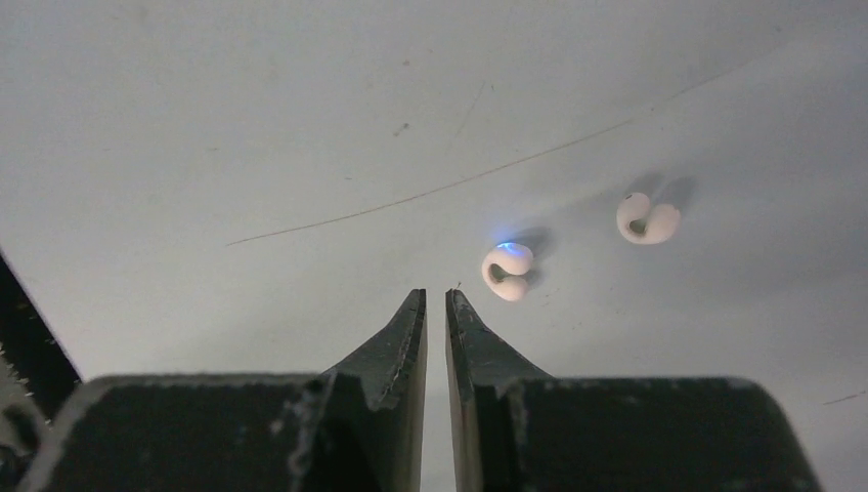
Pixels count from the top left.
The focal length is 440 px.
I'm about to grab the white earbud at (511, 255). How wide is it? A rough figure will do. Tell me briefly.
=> Approximately 2 cm.
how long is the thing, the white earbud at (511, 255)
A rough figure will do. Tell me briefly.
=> Maybe 3 cm.
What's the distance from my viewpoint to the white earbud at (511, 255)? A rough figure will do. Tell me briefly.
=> Estimated at 20 cm.
